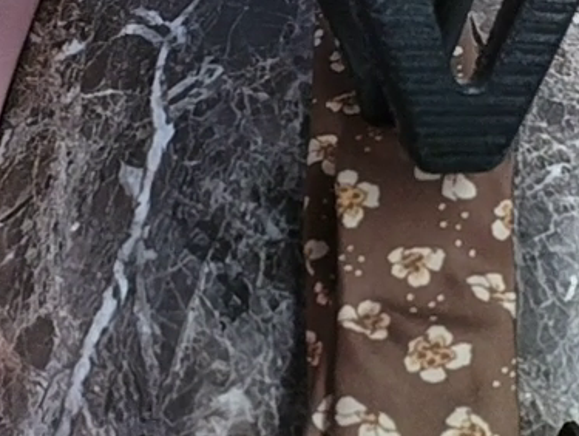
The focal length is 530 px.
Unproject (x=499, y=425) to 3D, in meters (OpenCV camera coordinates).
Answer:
(0.035, 0.036, 0.082)

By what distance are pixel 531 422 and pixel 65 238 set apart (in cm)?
14.3

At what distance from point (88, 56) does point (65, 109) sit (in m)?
0.024

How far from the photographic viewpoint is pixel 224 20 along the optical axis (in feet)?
0.576

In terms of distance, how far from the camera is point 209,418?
12.8 cm

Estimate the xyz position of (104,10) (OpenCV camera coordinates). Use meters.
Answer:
(-0.078, -0.083, 0.198)

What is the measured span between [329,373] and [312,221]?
1.71 inches

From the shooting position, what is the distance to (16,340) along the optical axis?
0.499ft

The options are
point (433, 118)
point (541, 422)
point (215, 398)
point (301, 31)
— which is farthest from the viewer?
point (301, 31)

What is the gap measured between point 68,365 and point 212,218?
6.2cm

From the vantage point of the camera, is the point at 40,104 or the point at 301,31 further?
the point at 40,104

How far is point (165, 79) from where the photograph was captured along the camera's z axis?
0.566 feet

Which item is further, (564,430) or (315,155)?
(315,155)

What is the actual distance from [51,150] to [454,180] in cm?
14.2

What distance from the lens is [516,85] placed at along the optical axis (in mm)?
76

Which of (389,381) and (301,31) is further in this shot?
(301,31)

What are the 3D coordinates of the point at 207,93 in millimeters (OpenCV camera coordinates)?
(-27, -39, 165)

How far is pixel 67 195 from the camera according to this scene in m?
0.166

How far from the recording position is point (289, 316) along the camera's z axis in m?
0.132

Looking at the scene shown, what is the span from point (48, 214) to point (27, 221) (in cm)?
1.0

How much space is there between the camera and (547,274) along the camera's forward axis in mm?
117

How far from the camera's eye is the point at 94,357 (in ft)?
0.468

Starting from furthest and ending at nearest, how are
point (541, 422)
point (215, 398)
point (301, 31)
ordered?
point (301, 31) → point (215, 398) → point (541, 422)
